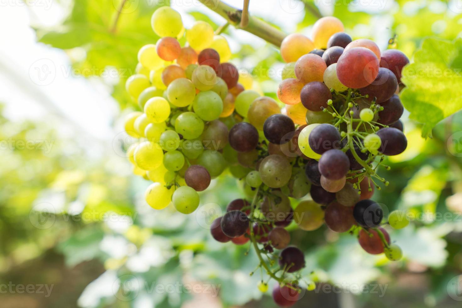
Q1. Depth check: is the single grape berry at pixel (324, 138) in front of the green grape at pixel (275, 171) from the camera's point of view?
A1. Yes

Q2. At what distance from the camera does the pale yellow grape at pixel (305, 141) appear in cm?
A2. 20.4 cm

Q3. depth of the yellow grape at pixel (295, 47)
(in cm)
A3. 24.7 cm

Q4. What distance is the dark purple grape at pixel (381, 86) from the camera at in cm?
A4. 20.1 cm

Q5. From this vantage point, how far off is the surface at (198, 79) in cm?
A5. 24.3 cm

